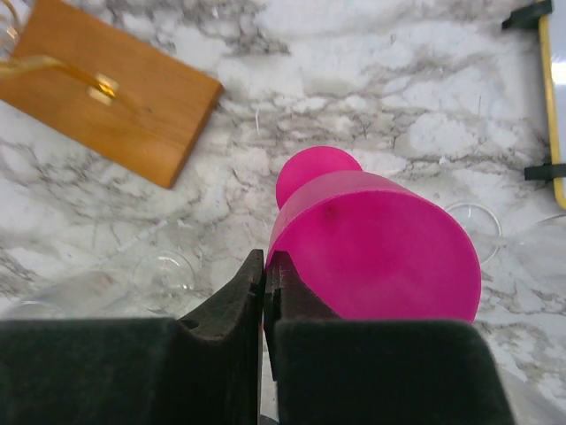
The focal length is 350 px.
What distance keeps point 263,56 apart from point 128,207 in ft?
0.699

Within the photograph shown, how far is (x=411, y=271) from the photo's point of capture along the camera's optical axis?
0.555 ft

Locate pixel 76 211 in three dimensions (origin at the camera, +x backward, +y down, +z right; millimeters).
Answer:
(-373, -3, -225)

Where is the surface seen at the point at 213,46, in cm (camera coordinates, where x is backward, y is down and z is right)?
(-36.1, -17.4, -7.4)

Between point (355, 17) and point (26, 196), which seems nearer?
point (355, 17)

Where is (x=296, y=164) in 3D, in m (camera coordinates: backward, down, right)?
(-0.272, -0.039, 0.009)

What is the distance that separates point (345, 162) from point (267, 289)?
0.614 ft

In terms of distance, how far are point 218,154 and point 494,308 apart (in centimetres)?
32.3

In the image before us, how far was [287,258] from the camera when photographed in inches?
5.10

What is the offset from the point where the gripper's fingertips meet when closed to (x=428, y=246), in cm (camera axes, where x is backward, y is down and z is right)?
(-1.1, -0.3, 7.3)

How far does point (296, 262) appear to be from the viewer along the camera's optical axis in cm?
18.1

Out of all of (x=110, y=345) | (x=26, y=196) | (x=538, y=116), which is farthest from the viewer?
(x=26, y=196)

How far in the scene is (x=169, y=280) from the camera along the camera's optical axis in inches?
14.52

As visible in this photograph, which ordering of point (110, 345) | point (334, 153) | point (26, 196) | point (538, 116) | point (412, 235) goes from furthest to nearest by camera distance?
point (26, 196)
point (538, 116)
point (334, 153)
point (412, 235)
point (110, 345)

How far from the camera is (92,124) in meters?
0.350

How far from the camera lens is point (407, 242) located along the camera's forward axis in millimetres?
170

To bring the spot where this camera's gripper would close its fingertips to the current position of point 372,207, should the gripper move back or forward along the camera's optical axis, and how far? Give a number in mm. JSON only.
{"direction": "forward", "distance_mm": 30}

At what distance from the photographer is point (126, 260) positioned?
37.1 centimetres

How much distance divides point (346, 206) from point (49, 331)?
0.542 feet

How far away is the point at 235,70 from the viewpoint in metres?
0.360

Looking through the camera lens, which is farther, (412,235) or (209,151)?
(209,151)

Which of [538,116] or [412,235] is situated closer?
[412,235]

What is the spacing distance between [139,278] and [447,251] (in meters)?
0.320

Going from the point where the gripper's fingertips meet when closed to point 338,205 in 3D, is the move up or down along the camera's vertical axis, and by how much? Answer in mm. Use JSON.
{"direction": "up", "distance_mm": 23}

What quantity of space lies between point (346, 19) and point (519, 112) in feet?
0.647

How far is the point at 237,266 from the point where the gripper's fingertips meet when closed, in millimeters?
222

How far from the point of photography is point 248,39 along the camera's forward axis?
0.358 m
